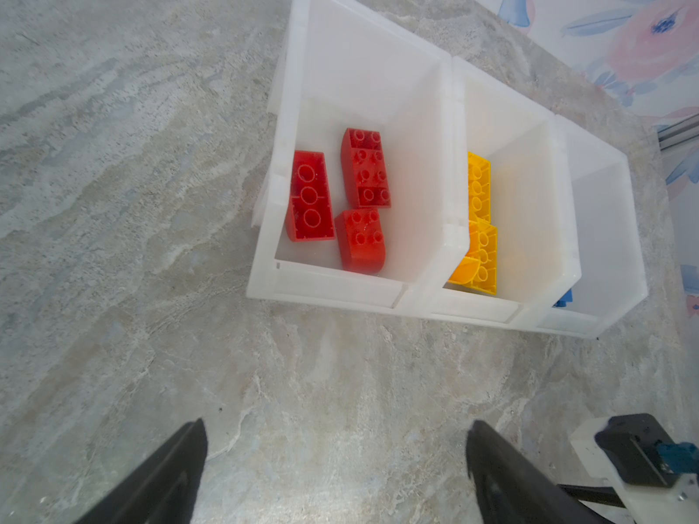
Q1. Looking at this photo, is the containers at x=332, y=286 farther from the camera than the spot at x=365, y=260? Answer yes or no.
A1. no

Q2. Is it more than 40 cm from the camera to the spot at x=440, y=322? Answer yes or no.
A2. no

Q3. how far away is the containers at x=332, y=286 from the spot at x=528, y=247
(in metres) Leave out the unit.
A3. 0.184

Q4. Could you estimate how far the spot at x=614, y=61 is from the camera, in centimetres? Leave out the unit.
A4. 50.2

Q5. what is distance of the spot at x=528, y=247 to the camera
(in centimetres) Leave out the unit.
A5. 26.4

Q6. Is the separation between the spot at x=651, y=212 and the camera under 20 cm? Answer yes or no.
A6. no

